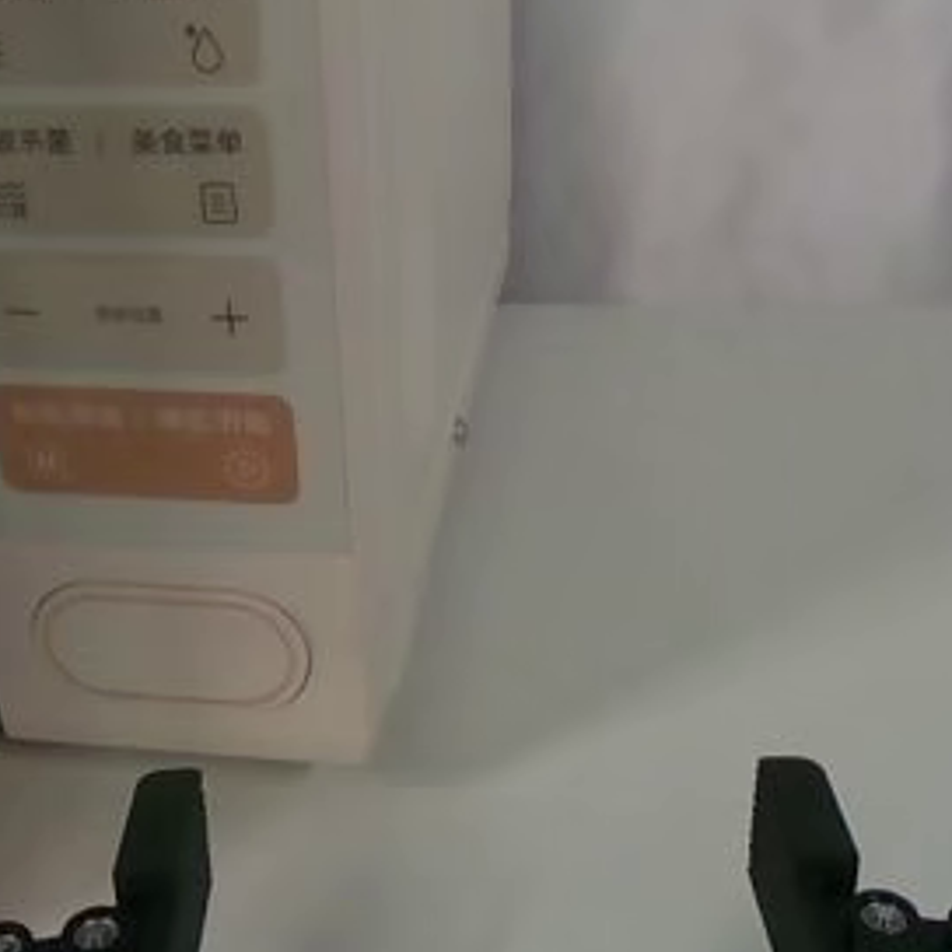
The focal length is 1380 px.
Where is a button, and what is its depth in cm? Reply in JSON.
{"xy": [180, 642], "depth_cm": 27.5}
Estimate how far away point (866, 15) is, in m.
0.549
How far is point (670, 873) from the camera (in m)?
0.274
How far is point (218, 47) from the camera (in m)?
0.222
